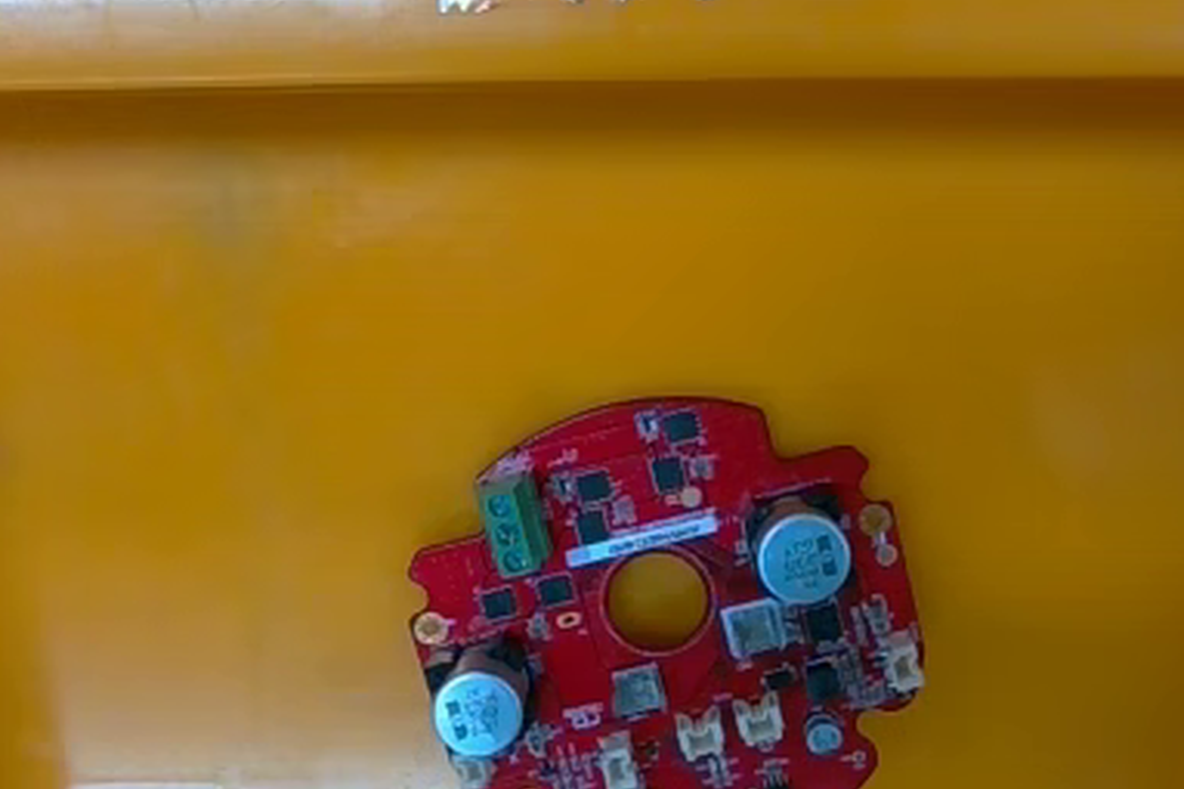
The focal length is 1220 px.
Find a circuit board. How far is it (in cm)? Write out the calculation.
Position in the image: (660, 623)
Edge pixels: (433, 693), (907, 574)
Apparent span = √((907 − 433)² + (693 − 574)²) = 489 px
True span ≈ 8.8 cm
Depth = focal length × true span ÷ apparent span = 1220 × 8.8 ÷ 489 = 22.0 cm
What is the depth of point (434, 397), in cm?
21.9
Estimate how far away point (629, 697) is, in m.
0.23
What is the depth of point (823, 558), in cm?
20.6
